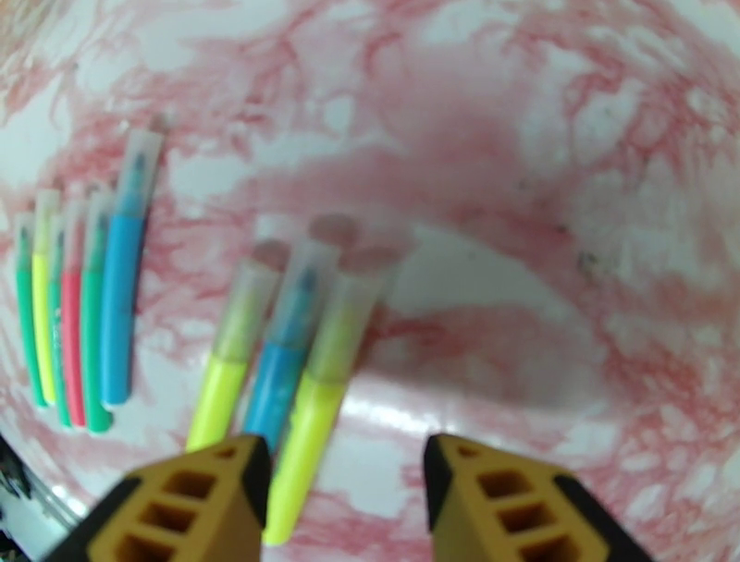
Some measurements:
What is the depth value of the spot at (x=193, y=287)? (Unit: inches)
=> 5.7in
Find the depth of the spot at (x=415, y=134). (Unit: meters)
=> 0.117m
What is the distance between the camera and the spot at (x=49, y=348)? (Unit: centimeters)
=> 16.4cm
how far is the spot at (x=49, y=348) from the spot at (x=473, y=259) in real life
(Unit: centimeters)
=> 22.2cm
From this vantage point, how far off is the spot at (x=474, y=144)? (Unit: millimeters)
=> 113mm
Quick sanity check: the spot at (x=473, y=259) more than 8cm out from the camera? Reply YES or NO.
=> YES
